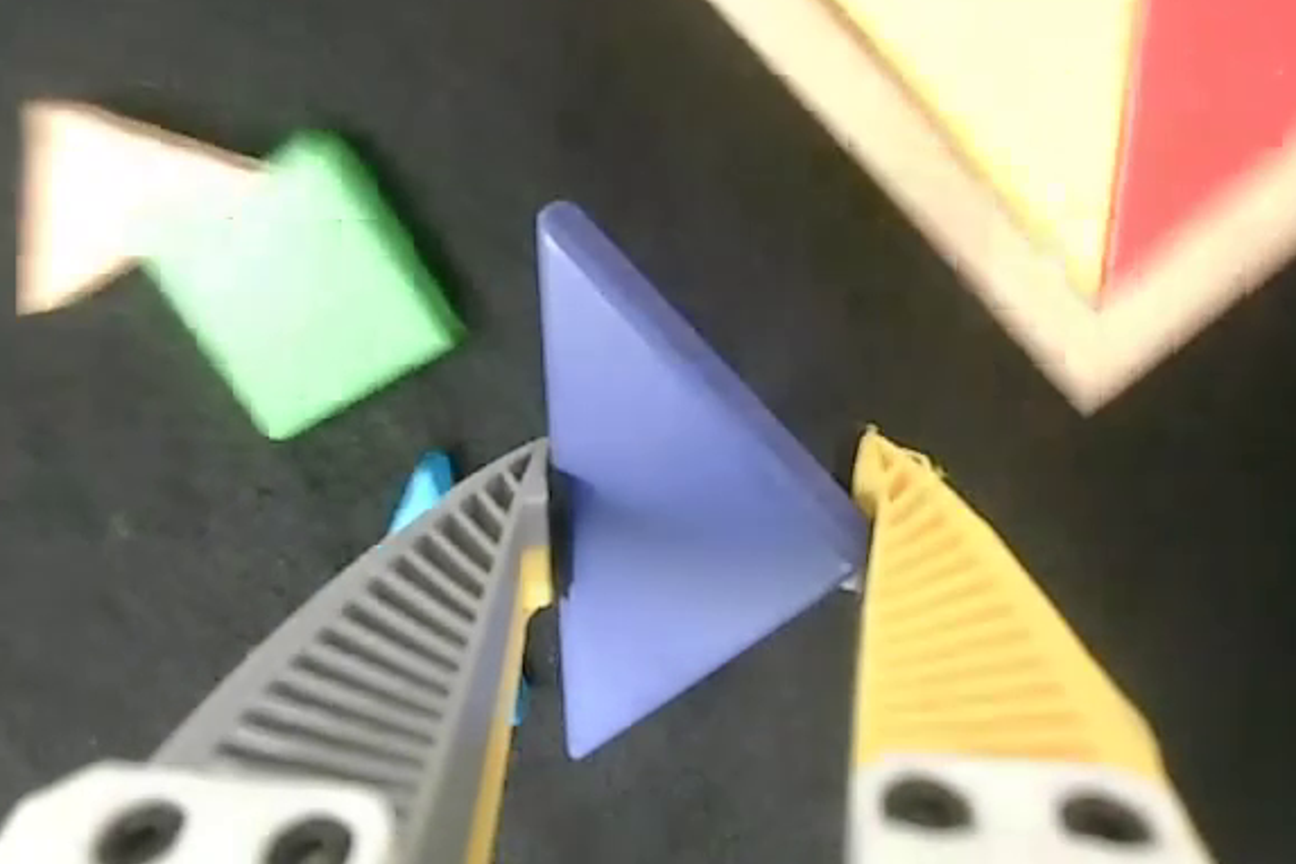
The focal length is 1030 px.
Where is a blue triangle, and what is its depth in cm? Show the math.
Position in the image: (715, 530)
Opposite edges: (565, 480), (817, 465)
Apparent size = sqrt((817 - 565)**2 + (480 - 465)**2) = 252 px
Real size ~ 2.9 cm
Distance = focal length * real size / apparent size = 1030 * 2.9 / 252 = 11.9 cm
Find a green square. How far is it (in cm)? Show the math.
Position in the image: (301, 292)
Opposite edges: (209, 355), (399, 224)
Apparent size = sqrt((399 - 209)**2 + (355 - 224)**2) = 231 px
Real size ~ 3.7 cm
Distance = focal length * real size / apparent size = 1030 * 3.7 / 231 = 16.5 cm
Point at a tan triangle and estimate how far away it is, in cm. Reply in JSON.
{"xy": [102, 170], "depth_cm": 16.0}
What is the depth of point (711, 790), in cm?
18.1
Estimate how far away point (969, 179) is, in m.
0.15
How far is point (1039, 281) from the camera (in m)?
0.15
